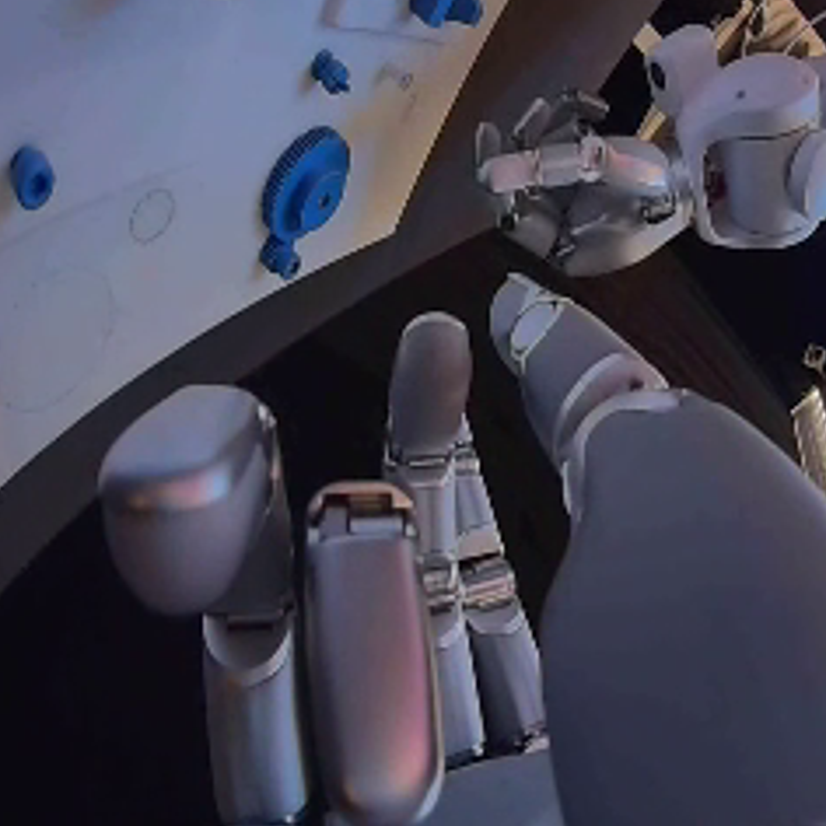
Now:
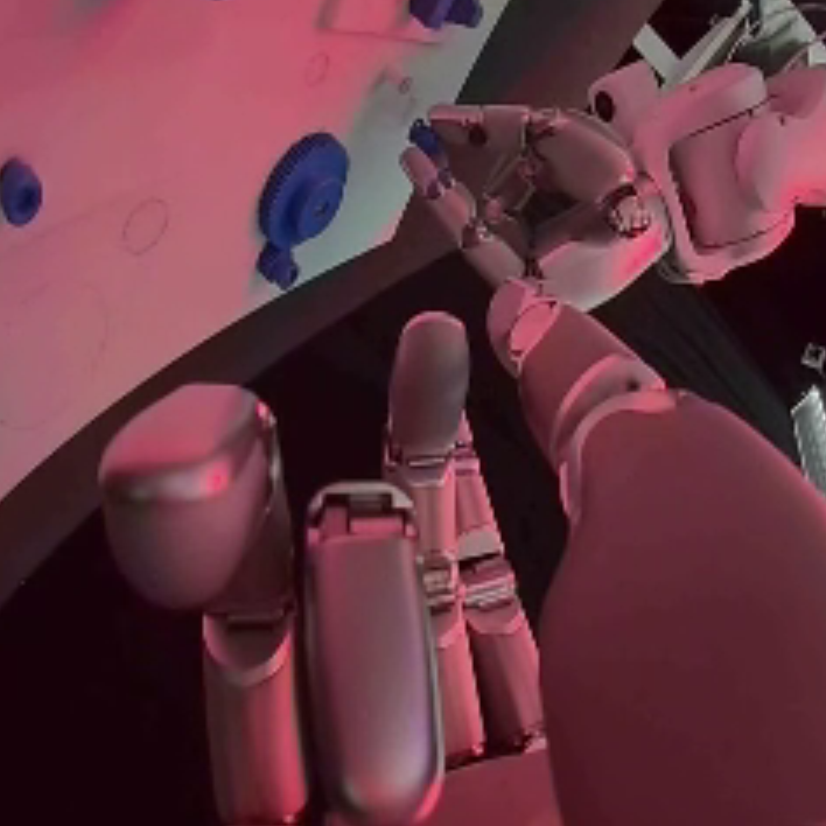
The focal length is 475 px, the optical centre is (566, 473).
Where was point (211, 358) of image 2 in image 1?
[215, 349]
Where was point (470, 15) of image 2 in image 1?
[470, 13]
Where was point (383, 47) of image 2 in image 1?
[384, 43]
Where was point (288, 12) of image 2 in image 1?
[293, 9]
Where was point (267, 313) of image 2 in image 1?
[270, 304]
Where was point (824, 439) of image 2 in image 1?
[824, 439]
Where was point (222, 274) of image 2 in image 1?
[226, 265]
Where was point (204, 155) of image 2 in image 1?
[210, 147]
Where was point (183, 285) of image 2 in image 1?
[188, 274]
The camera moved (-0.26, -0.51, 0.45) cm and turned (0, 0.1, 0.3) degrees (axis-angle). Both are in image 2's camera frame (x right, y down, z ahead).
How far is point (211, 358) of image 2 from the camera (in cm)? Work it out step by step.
Same point in image 1: (215, 349)
Lens distortion: too large to triangulate
Depth ≈ 26.3 cm
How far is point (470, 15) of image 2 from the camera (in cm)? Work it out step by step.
Same point in image 1: (470, 13)
Lens distortion: too large to triangulate
Depth ≈ 22.7 cm
